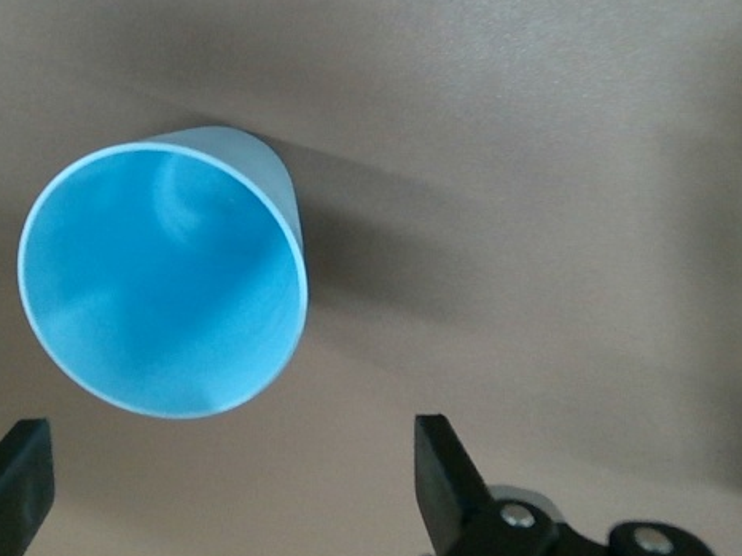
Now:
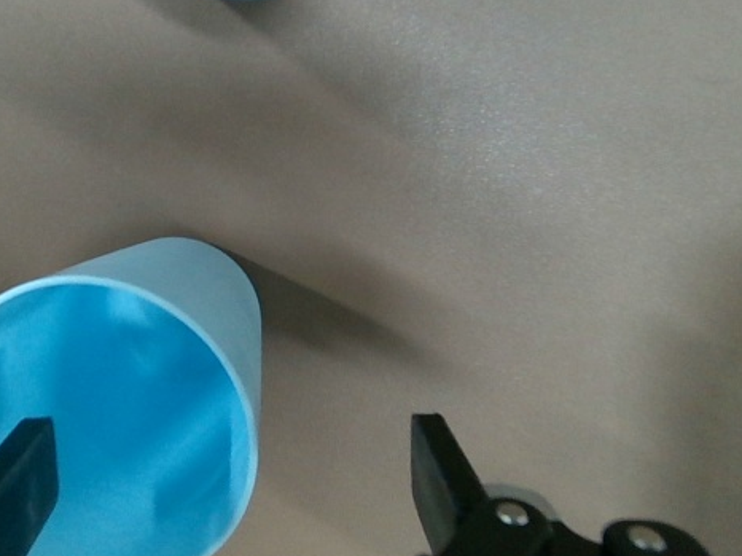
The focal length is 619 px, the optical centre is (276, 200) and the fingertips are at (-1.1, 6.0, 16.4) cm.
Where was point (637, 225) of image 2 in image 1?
[638, 40]
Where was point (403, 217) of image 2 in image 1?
[411, 72]
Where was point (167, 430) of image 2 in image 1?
[228, 300]
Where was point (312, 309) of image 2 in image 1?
[341, 175]
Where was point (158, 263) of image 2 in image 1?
[194, 138]
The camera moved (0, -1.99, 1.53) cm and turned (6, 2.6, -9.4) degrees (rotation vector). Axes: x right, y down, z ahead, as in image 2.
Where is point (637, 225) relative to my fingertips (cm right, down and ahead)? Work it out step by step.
Match in image 1: (638, 40)
Lens distortion: small
Corrected for the turn = (638, 40) rotated by (-6, -2.6, 9.4) degrees = (611, 166)
Parallax in y = 166 - 225 = -59 px
Pixels from centre = 166 - 200 = -34 px
Depth = (focal length · move down - pixels from centre · move ahead) / parallax = (619 · (-1.99) - (-34) · 1.53) / (-59) = (-1231.81 - (-52.02)) / (-59) = -1179.79 / (-59) = 20.0 cm
Right of the camera = (x - centre x) · depth / focal length = (637 - 276) · 20.0 / 619 = 11.7 cm
Down from the camera = (y - centre y) · depth / focal length = (225 - 200) · 20.0 / 619 = 0.8 cm
Offset = (right, down, depth) - fingertips = (11.7, 0.8, 20.0) - (-1.1, 6.0, 16.4) = (12.8, -5.2, 3.6) cm
Would the fingertips close on that exact spot? no
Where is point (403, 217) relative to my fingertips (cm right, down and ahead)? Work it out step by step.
Match in image 1: (411, 72)
Lens distortion: small
Corrected for the turn = (411, 72) rotated by (-6, -2.6, 9.4) degrees = (394, 160)
Parallax in y = 160 - 217 = -57 px
Pixels from centre = 160 - 200 = -40 px
Depth = (focal length · move down - pixels from centre · move ahead) / parallax = (619 · (-1.99) - (-40) · 1.53) / (-57) = (-1231.81 - (-61.2)) / (-57) = -1170.61 / (-57) = 20.5 cm
Right of the camera = (x - centre x) · depth / focal length = (403 - 276) · 20.5 / 619 = 4.2 cm
Down from the camera = (y - centre y) · depth / focal length = (217 - 200) · 20.5 / 619 = 0.6 cm
Offset = (right, down, depth) - fingertips = (4.2, 0.6, 20.5) - (-1.1, 6.0, 16.4) = (5.3, -5.4, 4.1) cm
Would the fingertips close on that exact spot? no
